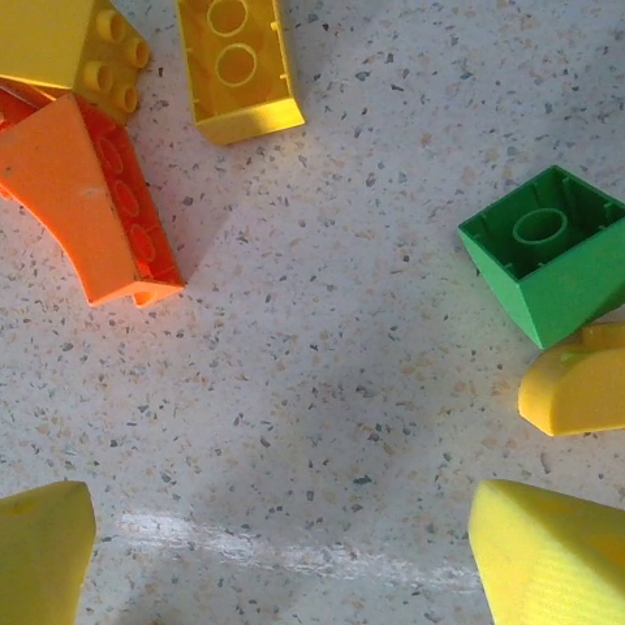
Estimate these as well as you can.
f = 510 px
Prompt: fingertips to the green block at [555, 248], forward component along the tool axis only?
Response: Something like 5.7 centimetres.

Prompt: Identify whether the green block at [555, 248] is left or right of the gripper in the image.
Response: Right, I think.

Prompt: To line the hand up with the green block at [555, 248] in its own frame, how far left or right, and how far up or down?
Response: The gripper should go 7.1 centimetres to the right and 3.1 centimetres up.

